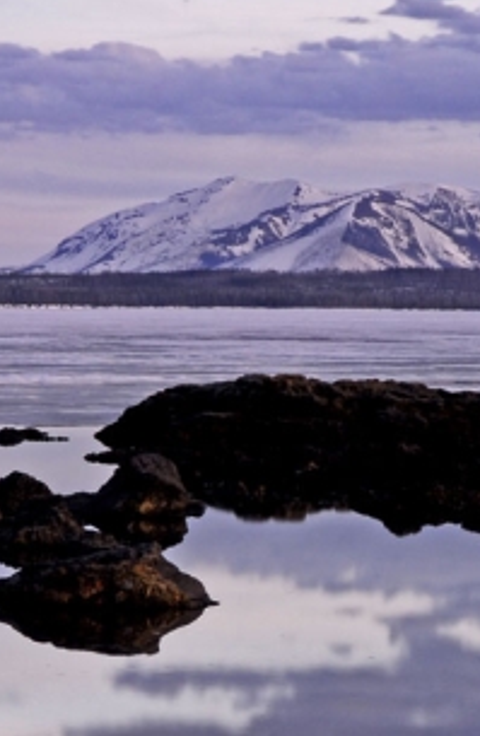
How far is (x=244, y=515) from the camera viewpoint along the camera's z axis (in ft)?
125

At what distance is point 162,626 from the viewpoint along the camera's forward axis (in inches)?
958

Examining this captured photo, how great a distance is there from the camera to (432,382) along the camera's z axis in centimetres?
7301

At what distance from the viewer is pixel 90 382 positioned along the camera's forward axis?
80.1 meters

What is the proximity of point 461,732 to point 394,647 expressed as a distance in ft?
15.9

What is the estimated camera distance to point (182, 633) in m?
23.9

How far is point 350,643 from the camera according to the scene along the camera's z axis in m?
23.5

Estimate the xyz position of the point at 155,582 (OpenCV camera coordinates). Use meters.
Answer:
(-0.98, 2.47, 25.42)

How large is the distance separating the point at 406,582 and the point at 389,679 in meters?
7.66

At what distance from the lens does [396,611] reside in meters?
26.0

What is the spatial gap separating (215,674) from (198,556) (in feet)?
33.8

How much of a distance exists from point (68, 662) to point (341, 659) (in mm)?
2783

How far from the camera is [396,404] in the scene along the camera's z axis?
47.2 metres

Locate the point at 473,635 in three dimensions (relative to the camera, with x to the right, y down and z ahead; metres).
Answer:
(2.55, 2.91, 23.85)

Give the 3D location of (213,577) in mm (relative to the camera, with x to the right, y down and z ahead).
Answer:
(-351, 2750, 28885)

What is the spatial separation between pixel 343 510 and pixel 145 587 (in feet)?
46.6

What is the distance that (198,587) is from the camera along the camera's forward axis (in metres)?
26.2
